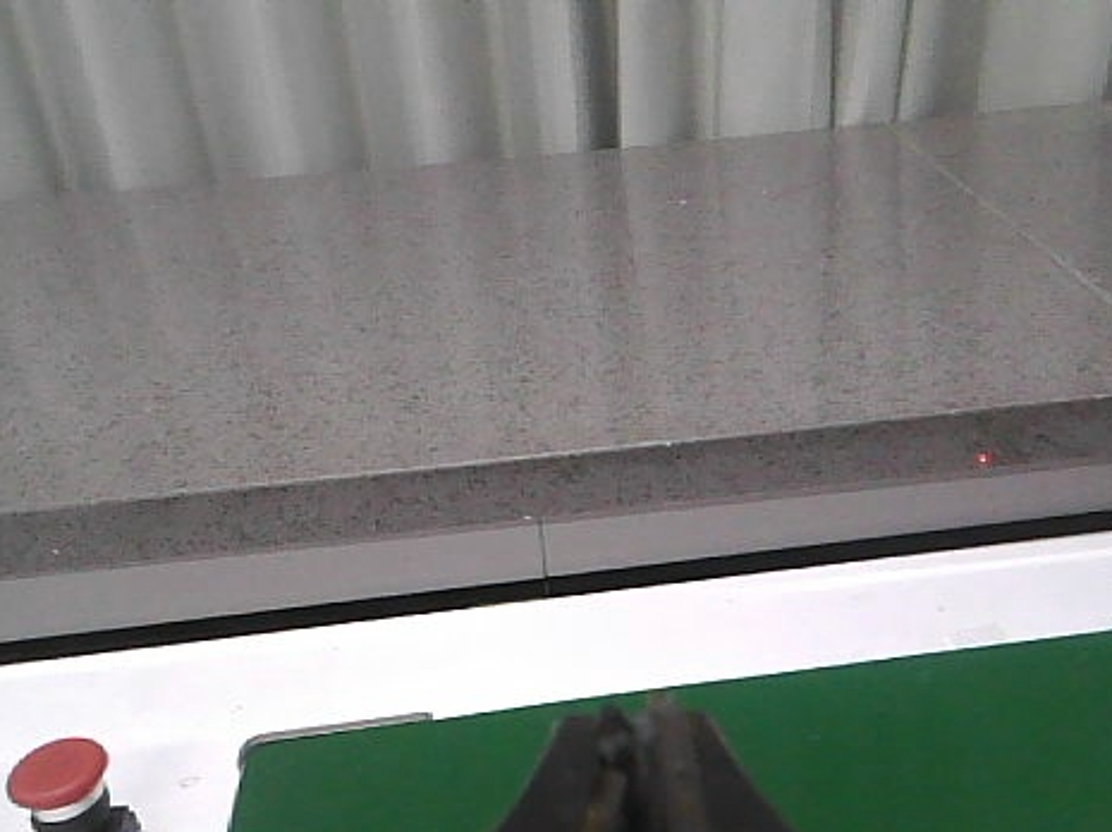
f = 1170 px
Panning which way, right or left, would be sensible if you want the red button at column 58, row 775 centred in the shot?
Left
If one arm comes in from the left edge of the photo and another from the right, which arm is nearer to the red button at column 58, row 775, left or right?
Left
